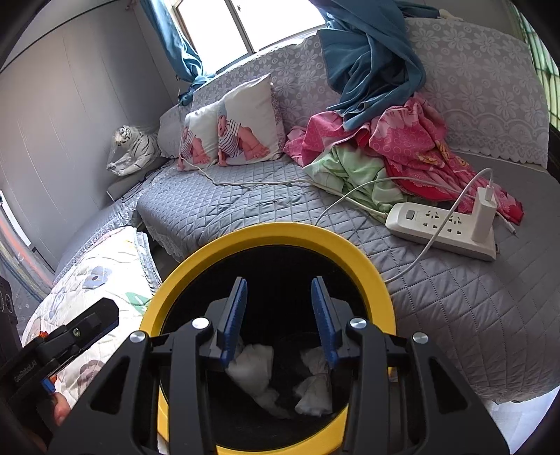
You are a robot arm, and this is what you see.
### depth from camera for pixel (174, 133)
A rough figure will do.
155cm or so.

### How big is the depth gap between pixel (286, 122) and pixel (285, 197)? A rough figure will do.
Around 31cm deeper.

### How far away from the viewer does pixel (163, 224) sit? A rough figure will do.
About 71cm.

